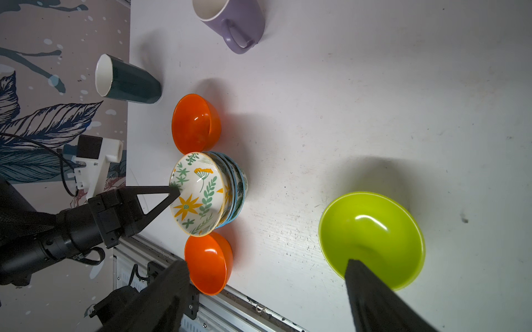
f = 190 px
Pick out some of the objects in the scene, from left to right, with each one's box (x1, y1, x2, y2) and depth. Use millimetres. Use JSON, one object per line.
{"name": "dark green cup", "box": [95, 54, 162, 103], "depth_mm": 383}
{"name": "orange bowl", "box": [172, 94, 221, 154], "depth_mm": 396}
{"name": "orange bowl", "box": [184, 232, 233, 295], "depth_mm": 390}
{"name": "purple mug", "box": [193, 0, 265, 54], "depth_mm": 283}
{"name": "lime green bowl", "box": [318, 192, 425, 290], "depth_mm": 255}

